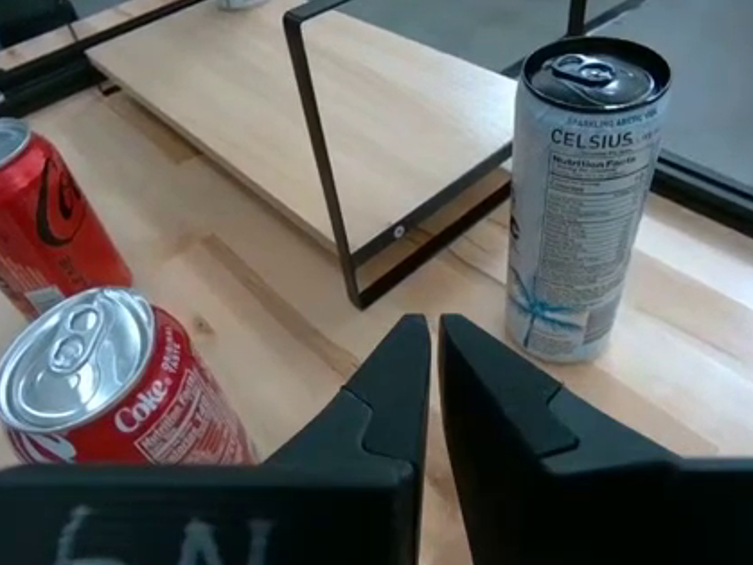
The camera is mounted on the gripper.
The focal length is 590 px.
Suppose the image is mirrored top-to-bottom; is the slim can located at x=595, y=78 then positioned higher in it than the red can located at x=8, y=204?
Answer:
no
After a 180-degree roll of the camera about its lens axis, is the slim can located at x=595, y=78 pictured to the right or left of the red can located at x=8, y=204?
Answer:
left
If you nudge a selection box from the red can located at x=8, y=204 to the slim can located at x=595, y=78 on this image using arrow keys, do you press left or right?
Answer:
right
